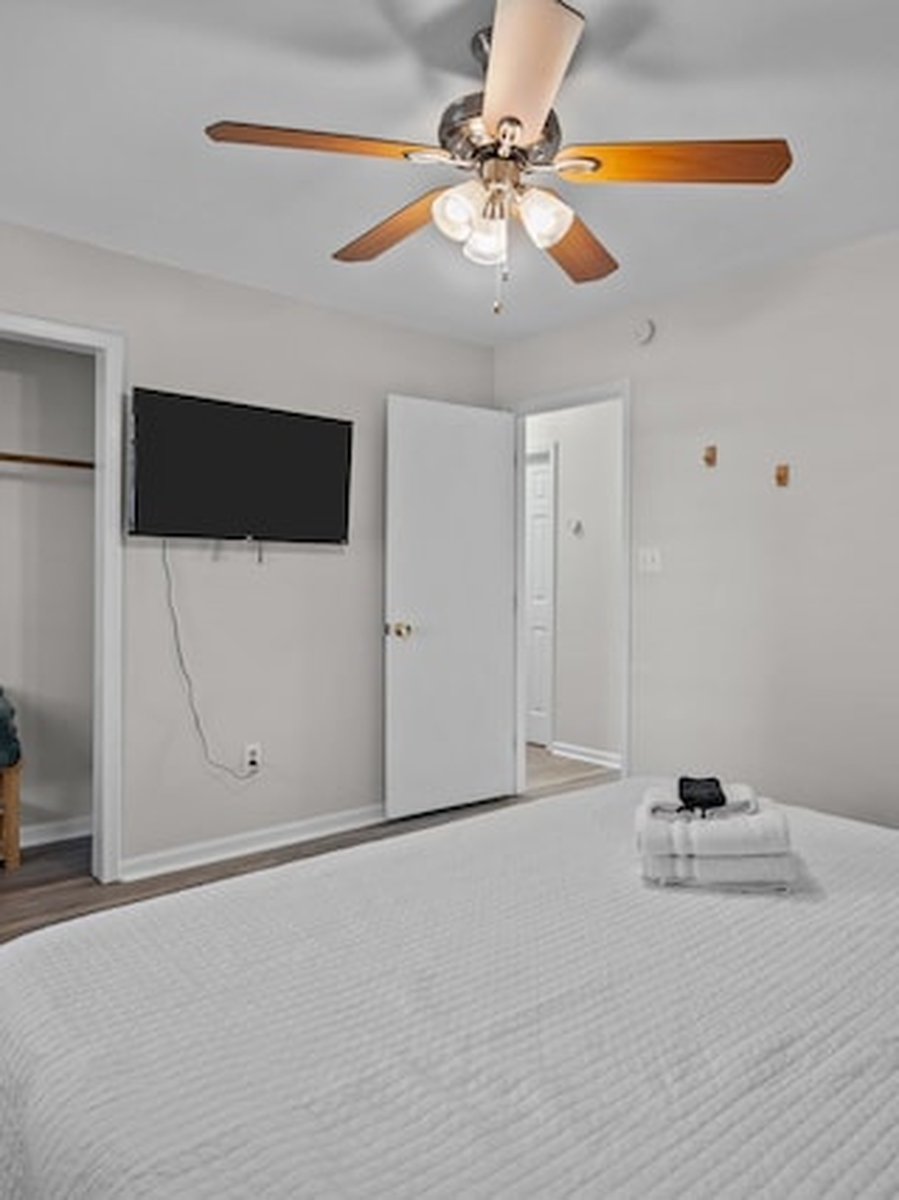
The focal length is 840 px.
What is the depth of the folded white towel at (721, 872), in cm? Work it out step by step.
Endpoints: (640, 872), (800, 872)
True span ≈ 33.0 cm
Span in pixels = 800 - 640 = 160 px
Distance from the camera = focal length × true span / span in pixels = 840 × 33.0 / 160 = 173.2 cm
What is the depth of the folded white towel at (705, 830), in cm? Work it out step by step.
Endpoints: (636, 831), (789, 828)
True span ≈ 31.6 cm
Span in pixels = √((789 - 636)² + (831 - 828)²) = 153 px
Distance from the camera = focal length × true span / span in pixels = 840 × 31.6 / 153 = 173.5 cm
